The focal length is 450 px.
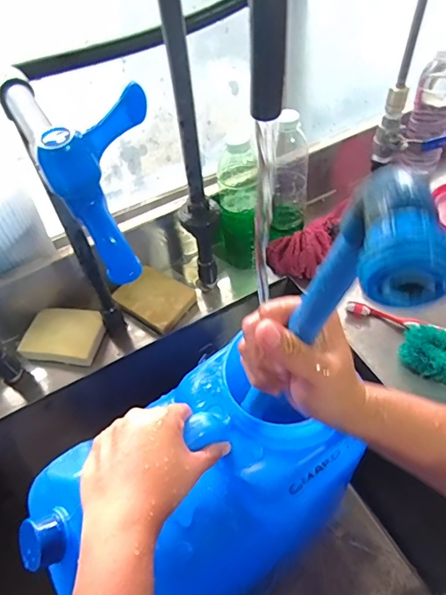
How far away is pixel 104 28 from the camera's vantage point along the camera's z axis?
0.562 m

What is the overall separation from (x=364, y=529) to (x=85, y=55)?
2.707 ft

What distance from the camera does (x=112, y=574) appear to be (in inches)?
11.01

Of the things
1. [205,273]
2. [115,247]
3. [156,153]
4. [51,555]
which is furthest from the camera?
[156,153]

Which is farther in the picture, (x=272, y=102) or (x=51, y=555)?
(x=51, y=555)

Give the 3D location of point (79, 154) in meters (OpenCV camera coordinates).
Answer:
(-0.075, -0.075, 0.235)

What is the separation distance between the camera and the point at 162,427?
0.348 metres

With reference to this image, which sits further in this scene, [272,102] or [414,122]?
[414,122]

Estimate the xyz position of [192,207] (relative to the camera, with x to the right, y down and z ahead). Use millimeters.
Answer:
(-38, -110, 552)

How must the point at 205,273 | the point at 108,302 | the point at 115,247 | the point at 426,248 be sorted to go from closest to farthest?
the point at 426,248 < the point at 115,247 < the point at 108,302 < the point at 205,273

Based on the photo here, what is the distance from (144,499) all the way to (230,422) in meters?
0.117

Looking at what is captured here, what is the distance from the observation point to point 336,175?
77.0 centimetres

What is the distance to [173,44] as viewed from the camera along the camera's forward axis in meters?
0.401

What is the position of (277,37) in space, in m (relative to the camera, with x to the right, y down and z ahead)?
(0.029, -0.137, 0.238)

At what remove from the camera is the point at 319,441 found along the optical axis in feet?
1.284

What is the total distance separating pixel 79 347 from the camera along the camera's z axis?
592 millimetres

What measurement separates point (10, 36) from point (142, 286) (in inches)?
13.92

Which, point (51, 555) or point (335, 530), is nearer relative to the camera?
point (51, 555)

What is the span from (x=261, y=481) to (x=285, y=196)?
1.395ft

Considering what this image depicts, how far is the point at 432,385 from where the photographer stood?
1.830ft

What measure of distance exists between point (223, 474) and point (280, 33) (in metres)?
0.352

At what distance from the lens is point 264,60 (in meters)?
0.247

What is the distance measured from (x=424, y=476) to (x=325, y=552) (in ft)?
1.687
